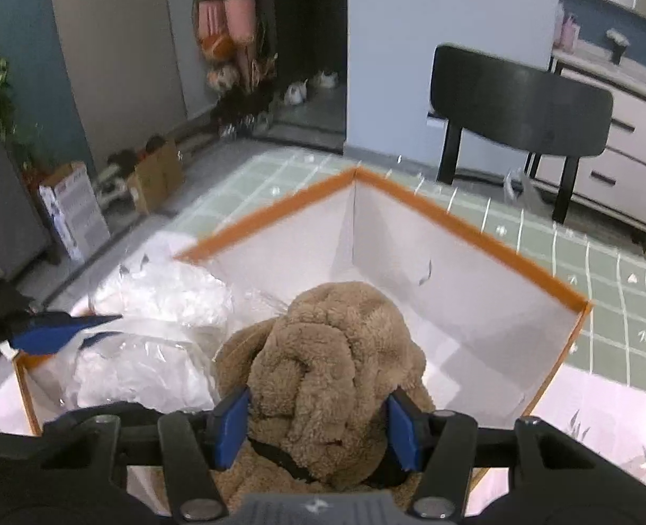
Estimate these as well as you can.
Query: Distance of pixel <567, 37> from the lens, in meters?
Result: 1.45 metres
Query: Need to know how much deeper pixel <635, 435> is than pixel <23, 318>. I need it in meters.
Result: 0.11 metres
Query: what is distance of pixel <433, 497> to the camera
I need it in meters.
Result: 0.06 metres
Query: Is the camera closer to pixel <331, 2> than to pixel <385, 51>?
Result: No
Query: What's the depth of pixel <184, 40> in this frame, in meters?
Result: 2.06 metres
